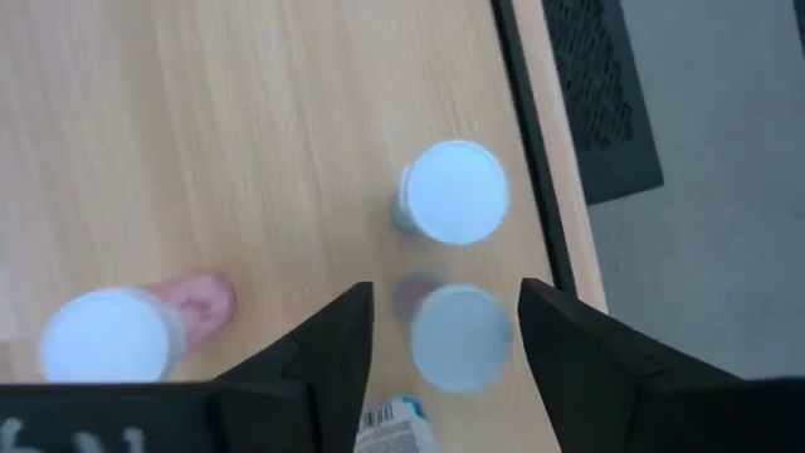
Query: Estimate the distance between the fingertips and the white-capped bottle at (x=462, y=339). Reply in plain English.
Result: Straight-line range from the fingertips to the white-capped bottle at (x=462, y=339): 1.3 cm.
